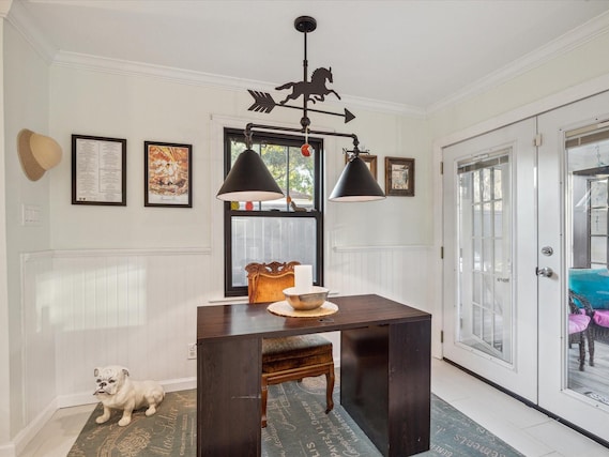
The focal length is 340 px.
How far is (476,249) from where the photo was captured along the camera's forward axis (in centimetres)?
283

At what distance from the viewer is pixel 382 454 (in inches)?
72.5

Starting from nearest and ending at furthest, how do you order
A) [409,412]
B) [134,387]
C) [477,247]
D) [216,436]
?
[216,436] < [409,412] < [134,387] < [477,247]

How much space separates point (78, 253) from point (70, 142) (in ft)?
2.52

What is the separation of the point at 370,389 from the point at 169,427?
1.27 meters

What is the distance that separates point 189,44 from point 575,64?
8.02 ft

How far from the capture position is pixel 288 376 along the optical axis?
6.85 ft

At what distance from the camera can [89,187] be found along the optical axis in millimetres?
2461

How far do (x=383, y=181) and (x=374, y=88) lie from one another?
0.83 metres

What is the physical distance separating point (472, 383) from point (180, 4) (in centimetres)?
329

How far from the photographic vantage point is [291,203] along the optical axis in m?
2.87

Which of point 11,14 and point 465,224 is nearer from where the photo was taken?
point 11,14

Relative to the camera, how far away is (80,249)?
2440mm

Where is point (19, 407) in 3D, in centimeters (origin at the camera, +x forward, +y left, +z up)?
(199, 161, -101)

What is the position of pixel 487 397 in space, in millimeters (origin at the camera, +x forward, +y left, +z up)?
(2460, -1353, -1246)

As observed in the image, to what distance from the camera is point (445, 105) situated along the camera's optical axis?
3.09 metres

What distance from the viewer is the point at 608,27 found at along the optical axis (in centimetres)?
186

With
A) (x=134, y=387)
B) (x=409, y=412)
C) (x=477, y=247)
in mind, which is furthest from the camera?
(x=477, y=247)

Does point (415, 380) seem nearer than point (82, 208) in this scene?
Yes

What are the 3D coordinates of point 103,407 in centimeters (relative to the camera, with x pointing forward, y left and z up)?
(238, 137, -122)

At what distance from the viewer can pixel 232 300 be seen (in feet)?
9.06

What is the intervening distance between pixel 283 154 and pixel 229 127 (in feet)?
1.62

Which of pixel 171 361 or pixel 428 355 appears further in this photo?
pixel 171 361
